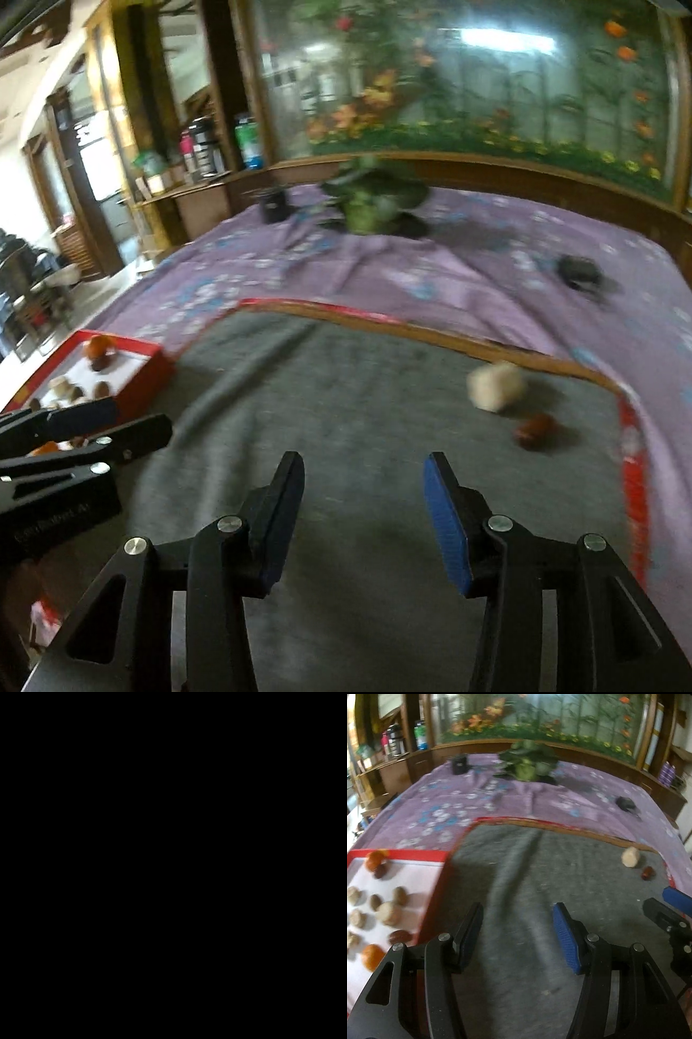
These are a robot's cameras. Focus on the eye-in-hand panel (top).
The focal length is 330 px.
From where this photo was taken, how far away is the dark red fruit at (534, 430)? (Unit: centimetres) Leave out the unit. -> 17.0
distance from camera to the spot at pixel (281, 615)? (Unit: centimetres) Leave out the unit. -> 12.5
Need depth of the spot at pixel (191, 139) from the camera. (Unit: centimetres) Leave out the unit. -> 156.3
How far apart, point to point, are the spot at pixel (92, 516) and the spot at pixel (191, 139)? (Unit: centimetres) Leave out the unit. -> 217.5
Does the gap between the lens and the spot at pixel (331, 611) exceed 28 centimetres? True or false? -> false
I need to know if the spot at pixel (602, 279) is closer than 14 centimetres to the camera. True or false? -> false
